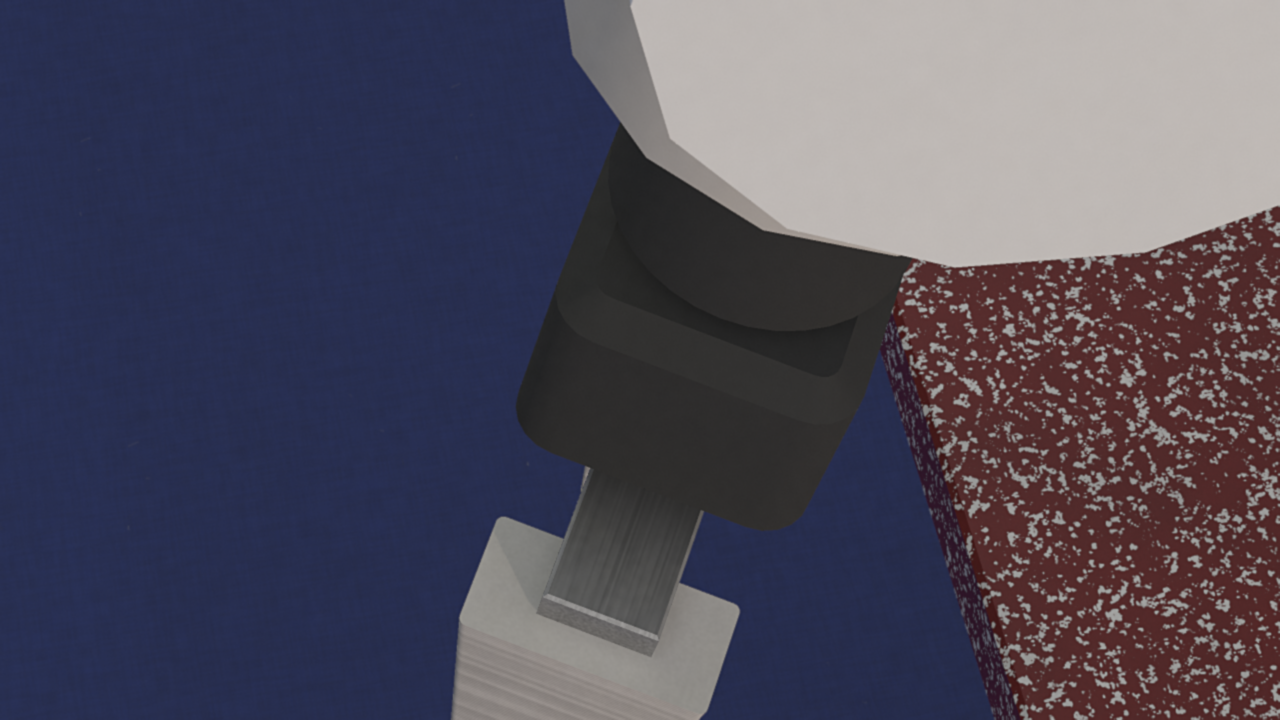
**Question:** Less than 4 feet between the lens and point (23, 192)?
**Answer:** no

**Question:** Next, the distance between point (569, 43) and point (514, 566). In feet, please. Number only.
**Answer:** 5.1

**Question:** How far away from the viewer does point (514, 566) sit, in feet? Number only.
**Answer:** 1.6

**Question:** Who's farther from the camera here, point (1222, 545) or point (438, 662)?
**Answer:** point (438, 662)

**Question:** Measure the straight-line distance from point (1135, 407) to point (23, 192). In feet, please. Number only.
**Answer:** 3.6

